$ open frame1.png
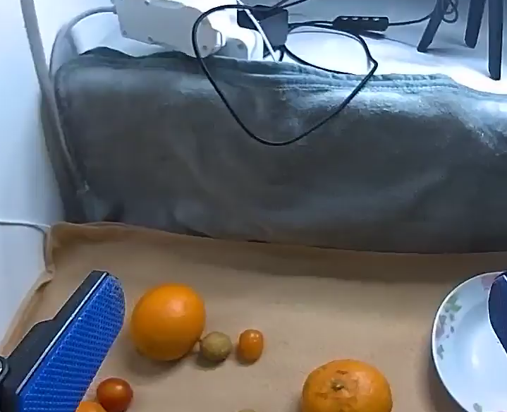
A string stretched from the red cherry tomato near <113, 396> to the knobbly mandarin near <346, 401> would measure 19.0 cm.
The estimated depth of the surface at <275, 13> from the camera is 40.6 cm.
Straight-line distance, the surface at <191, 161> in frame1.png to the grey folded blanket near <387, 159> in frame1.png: 18.3 cm.
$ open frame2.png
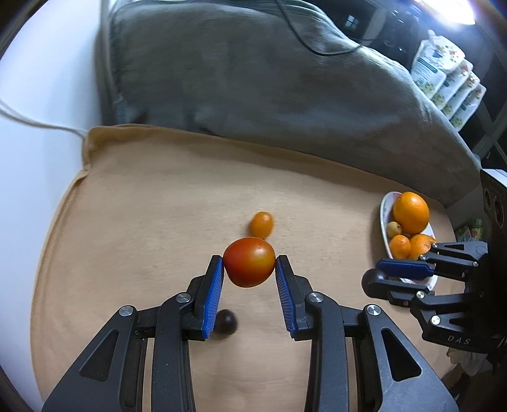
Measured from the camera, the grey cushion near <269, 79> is 17.2 cm away.
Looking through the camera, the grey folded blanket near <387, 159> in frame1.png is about 36.6 cm away.
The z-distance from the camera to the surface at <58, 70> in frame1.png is 38.6 cm.
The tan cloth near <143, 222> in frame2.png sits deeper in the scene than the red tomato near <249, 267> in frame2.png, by 8.1 cm.
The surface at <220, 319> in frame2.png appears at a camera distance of 14.5 cm.
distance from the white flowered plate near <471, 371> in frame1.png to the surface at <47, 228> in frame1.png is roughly 44.8 cm
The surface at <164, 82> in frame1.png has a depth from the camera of 37.6 cm.
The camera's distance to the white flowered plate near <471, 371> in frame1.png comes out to 34.3 cm.
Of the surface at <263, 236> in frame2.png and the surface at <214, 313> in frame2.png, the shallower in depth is the surface at <214, 313> in frame2.png.
